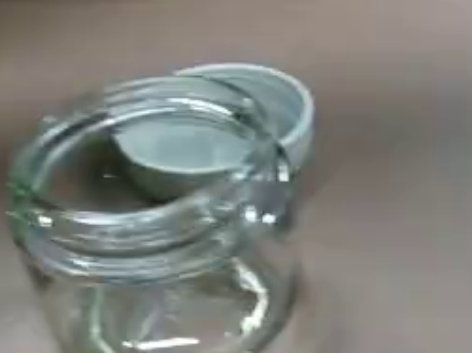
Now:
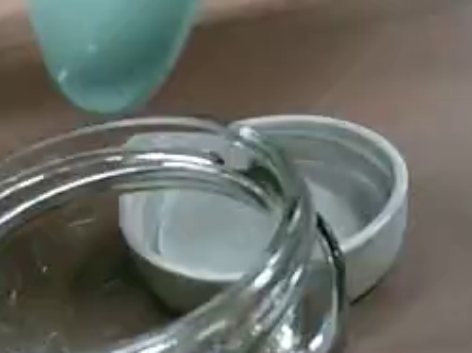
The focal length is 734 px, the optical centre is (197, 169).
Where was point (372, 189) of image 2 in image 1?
[292, 115]
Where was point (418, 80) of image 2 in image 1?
[350, 37]
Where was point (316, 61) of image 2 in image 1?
[277, 16]
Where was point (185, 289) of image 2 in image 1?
[156, 172]
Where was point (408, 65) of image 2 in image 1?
[346, 25]
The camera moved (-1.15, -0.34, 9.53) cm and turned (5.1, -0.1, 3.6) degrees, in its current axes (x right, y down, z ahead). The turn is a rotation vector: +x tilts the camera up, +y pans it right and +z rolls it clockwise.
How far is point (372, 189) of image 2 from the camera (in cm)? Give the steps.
In image 1: (292, 115)
Lens distortion: small
With the camera's turn undone = (292, 115) rotated by (-5.1, 0.1, -3.6) degrees = (292, 175)
Parallax in x = 292 - 372 = -80 px
Pixels from centre = 292 - 197 = 95 px
Depth = (focal length × move right - pixels from centre × move ahead) / parallax = (734 × (-1.15) - 95 × 9.53) / (-80) = (-844.1 - 905.35) / (-80) = -1749.45 / (-80) = 21.9 cm
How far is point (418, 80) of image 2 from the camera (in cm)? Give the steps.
In image 1: (350, 37)
Lens distortion: small
With the camera's turn undone = (350, 37) rotated by (-5.1, 0.1, -3.6) degrees = (343, 94)
Parallax in x = 343 - 418 = -75 px
Pixels from centre = 343 - 197 = 146 px
Depth = (focal length × move right - pixels from centre × move ahead) / parallax = (734 × (-1.15) - 146 × 9.53) / (-75) = (-844.1 - 1391.38) / (-75) = -2235.48 / (-75) = 29.8 cm
